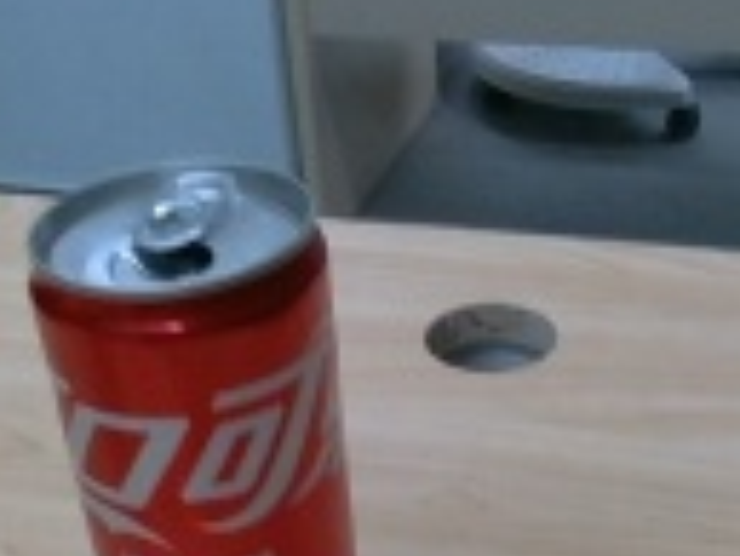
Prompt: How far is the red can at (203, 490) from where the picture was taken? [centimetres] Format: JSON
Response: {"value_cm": 23.0}

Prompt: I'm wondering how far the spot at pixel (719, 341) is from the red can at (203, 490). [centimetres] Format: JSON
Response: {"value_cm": 27.9}

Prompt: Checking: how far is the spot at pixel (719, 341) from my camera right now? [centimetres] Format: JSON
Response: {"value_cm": 45.9}

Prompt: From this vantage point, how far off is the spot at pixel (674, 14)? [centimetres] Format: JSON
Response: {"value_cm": 151.6}

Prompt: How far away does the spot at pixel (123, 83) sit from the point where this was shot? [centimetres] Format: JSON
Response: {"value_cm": 178.2}

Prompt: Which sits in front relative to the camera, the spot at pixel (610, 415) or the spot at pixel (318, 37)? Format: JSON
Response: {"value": "spot at pixel (610, 415)"}

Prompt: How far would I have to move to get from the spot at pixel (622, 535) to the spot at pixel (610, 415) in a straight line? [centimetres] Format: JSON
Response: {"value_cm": 6.2}

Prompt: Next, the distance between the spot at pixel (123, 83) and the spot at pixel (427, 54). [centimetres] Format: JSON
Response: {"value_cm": 61.6}

